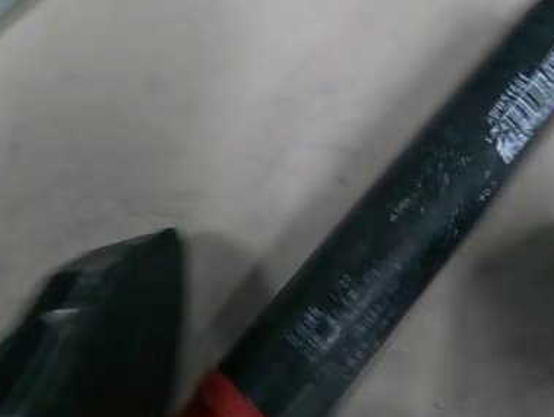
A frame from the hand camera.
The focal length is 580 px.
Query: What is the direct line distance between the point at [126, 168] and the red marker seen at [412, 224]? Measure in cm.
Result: approximately 5.5 cm
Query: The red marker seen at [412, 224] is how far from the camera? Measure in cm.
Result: approximately 9.1 cm
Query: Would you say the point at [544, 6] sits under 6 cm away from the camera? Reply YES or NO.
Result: NO
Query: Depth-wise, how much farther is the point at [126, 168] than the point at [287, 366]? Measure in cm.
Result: approximately 2.8 cm
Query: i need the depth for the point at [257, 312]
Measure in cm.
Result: approximately 10.0 cm
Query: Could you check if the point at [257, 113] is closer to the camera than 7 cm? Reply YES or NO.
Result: NO
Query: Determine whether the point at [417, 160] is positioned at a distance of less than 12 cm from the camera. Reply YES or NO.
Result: YES
